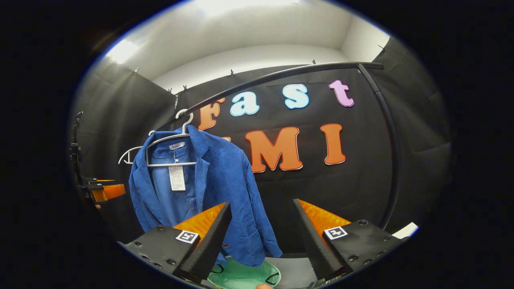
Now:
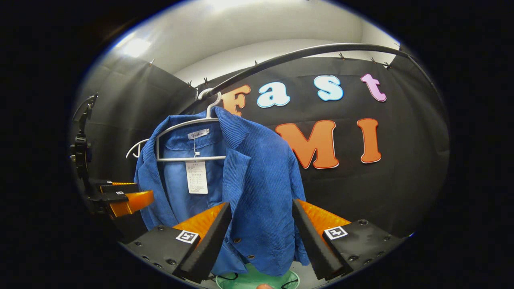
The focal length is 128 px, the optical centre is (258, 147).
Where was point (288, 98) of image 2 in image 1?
[257, 107]
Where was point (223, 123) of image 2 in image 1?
[193, 139]
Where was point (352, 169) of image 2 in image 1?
[316, 170]
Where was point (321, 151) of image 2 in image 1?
[286, 155]
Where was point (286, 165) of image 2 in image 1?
[241, 168]
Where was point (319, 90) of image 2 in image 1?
[286, 98]
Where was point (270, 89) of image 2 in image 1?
[242, 98]
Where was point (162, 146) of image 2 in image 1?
[150, 155]
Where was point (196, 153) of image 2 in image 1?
[176, 160]
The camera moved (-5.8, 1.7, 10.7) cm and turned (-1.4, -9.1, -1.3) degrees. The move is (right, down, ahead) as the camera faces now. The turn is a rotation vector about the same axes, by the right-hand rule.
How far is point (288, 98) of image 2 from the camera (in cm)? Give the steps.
Same point in image 1: (257, 107)
Lens distortion: too large to triangulate
Estimated depth ≈ 81.4 cm
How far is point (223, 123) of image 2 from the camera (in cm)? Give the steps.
Same point in image 1: (193, 139)
Lens distortion: too large to triangulate
Estimated depth ≈ 24.5 cm
